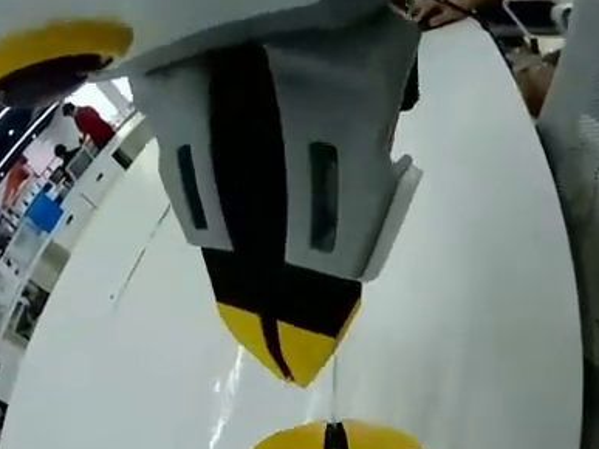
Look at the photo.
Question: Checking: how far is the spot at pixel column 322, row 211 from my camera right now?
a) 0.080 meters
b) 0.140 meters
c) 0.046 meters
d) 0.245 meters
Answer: a)

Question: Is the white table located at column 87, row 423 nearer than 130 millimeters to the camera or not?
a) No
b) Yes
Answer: a)

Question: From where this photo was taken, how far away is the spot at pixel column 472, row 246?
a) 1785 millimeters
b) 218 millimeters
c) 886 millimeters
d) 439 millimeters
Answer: b)

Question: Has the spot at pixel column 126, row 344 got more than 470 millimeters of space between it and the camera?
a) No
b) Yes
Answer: a)

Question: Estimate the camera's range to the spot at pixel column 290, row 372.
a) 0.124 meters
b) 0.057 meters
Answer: a)

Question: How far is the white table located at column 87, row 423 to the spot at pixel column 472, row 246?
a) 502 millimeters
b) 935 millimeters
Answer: a)

